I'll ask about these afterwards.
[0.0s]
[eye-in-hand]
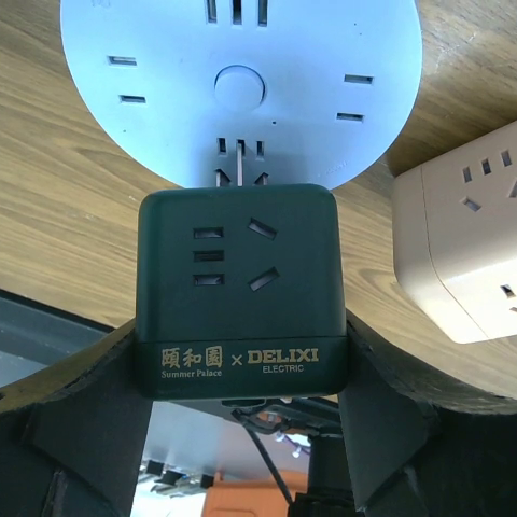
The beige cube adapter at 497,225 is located nine centimetres from the end effector's fingertips.
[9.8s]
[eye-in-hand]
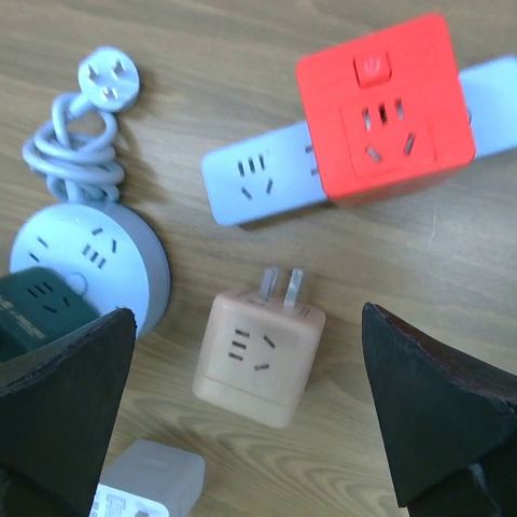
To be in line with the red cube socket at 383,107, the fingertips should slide five centimetres to the right.
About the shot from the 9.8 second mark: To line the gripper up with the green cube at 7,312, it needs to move thirteen centimetres to the left.
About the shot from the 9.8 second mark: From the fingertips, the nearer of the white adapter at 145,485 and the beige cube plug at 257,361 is the beige cube plug.
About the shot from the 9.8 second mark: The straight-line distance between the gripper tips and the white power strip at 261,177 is eleven centimetres.
